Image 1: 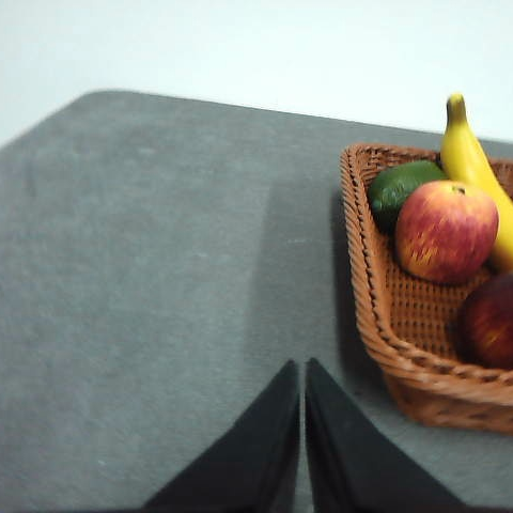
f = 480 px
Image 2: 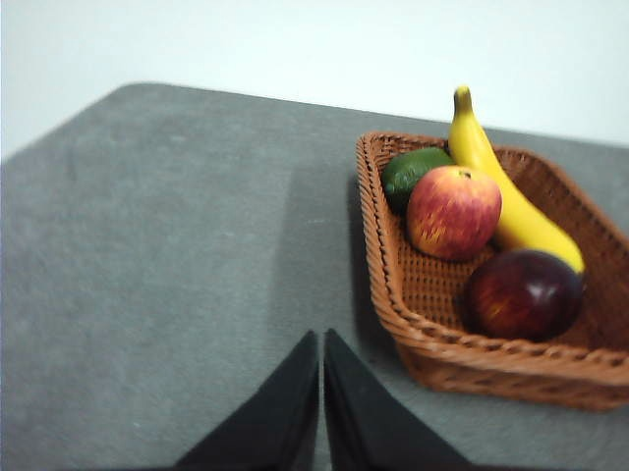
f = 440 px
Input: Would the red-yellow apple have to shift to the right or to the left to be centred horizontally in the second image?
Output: left
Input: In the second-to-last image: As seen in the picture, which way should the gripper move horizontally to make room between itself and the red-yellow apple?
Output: left
